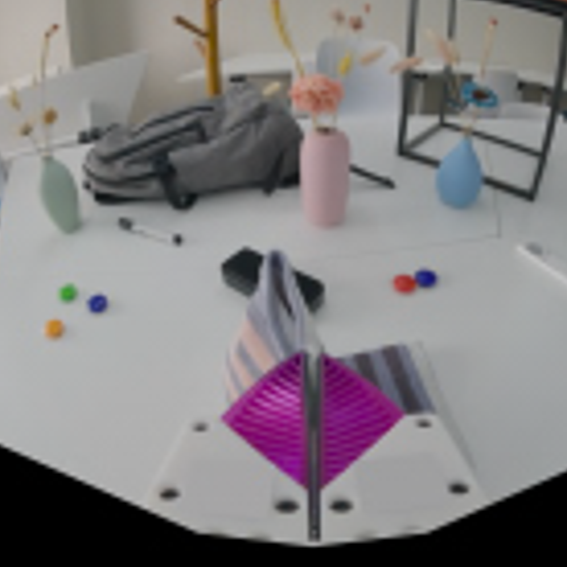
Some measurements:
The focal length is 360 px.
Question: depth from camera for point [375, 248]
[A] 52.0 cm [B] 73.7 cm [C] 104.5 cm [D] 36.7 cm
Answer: [A]

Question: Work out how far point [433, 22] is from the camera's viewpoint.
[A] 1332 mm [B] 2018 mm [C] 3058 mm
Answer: [B]

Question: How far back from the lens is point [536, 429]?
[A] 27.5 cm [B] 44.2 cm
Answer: [A]

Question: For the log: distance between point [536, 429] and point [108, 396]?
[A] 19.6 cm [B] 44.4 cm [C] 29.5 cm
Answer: [B]

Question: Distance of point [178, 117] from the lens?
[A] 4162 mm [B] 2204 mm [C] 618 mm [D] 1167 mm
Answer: [C]

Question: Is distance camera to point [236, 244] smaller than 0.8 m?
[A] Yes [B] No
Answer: [A]

